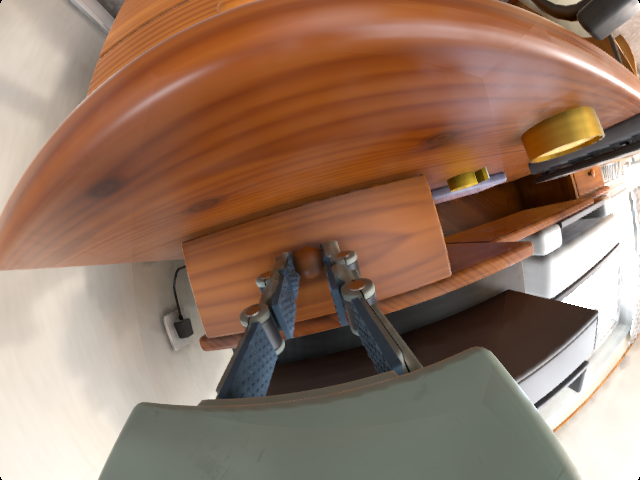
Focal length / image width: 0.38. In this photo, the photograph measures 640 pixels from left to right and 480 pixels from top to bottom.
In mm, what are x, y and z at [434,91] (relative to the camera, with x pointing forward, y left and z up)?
(69, -42, 54)

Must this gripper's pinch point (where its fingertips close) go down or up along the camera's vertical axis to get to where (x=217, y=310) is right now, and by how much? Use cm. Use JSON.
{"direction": "down", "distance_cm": 4.1}

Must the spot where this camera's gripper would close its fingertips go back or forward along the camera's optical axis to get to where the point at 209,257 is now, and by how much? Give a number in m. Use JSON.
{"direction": "forward", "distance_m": 0.032}

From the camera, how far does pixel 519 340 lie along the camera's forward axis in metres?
0.14

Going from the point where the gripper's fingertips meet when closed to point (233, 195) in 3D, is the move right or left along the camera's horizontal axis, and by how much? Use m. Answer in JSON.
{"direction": "left", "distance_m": 0.044}

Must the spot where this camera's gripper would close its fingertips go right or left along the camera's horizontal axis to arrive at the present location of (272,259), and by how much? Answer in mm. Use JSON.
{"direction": "left", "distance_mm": 33}

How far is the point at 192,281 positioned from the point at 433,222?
0.23 meters

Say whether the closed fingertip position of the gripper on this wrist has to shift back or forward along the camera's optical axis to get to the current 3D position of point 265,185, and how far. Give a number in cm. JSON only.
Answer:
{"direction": "back", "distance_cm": 3.5}

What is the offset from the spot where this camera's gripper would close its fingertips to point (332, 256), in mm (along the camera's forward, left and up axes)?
(-17, -15, 12)

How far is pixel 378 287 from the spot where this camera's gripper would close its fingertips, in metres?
0.06

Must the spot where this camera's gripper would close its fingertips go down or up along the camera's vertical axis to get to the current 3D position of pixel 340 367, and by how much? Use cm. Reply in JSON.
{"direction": "down", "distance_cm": 10.4}

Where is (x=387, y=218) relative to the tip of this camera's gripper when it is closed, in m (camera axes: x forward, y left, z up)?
(0.026, -0.064, 0.041)

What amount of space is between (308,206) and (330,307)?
86 millimetres

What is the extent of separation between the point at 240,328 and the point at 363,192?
0.16m

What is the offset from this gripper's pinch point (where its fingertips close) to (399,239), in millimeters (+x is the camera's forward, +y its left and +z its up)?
(25, -74, 23)

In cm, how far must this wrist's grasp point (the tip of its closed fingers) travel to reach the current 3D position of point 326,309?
4.5

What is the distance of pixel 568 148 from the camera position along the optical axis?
124 mm

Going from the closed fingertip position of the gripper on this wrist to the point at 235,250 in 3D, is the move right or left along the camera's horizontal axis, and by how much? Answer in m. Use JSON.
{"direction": "left", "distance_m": 0.066}

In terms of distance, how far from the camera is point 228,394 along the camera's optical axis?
0.215ft

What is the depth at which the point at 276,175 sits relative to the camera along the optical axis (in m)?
0.12
